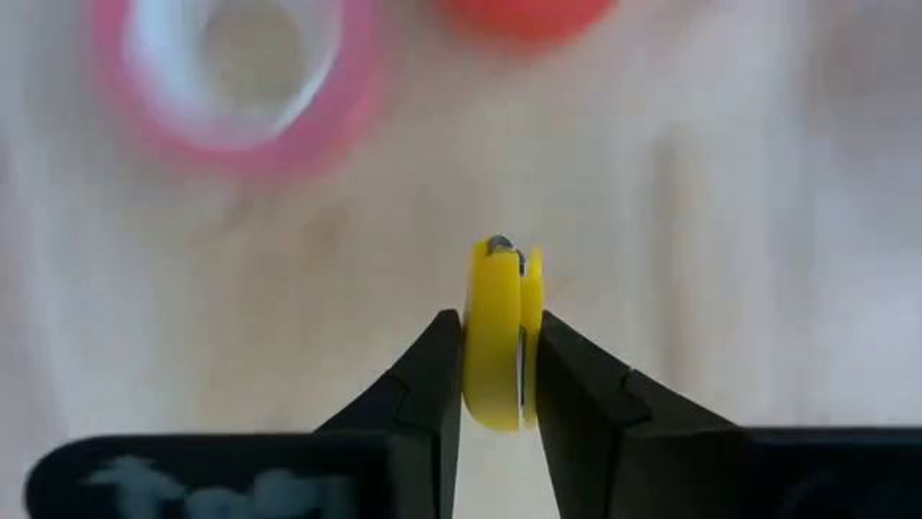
Tell me if the small yellow stapler remover near (x=497, y=329) is wider than 3.2 cm. no
The small yellow stapler remover near (x=497, y=329) length? Answer in centimetres. Estimated 4.0 cm.
I'd like the distance from the camera to the small yellow stapler remover near (x=497, y=329). Answer in centimetres. Roughly 9.3 cm.
